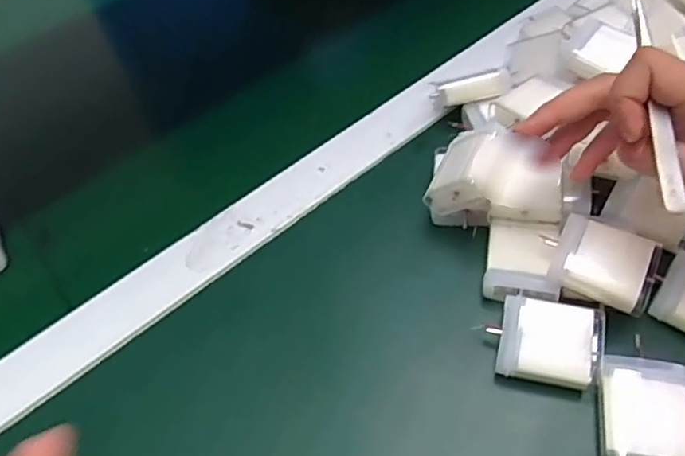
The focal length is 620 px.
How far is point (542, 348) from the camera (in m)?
0.32
